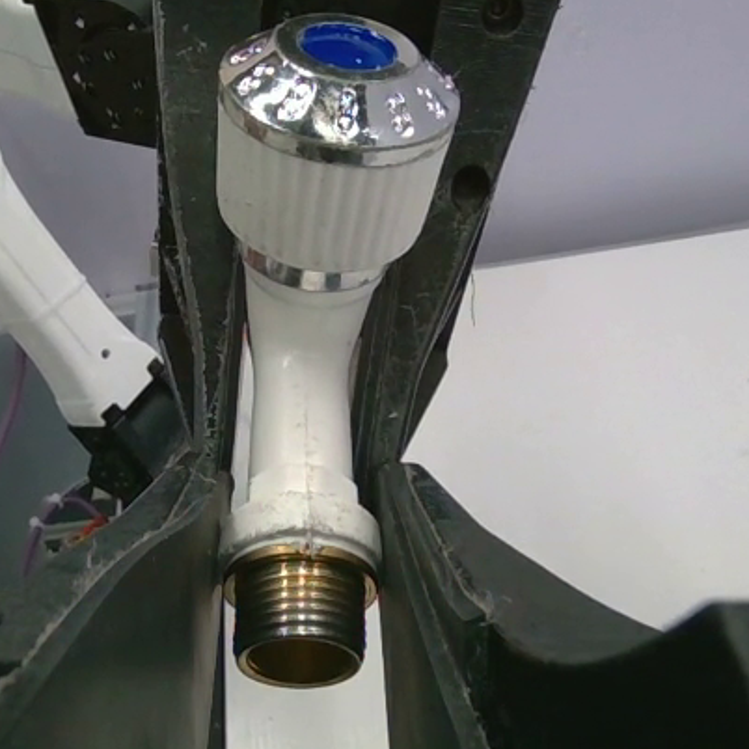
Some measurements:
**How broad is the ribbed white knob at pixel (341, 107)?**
0.035 m

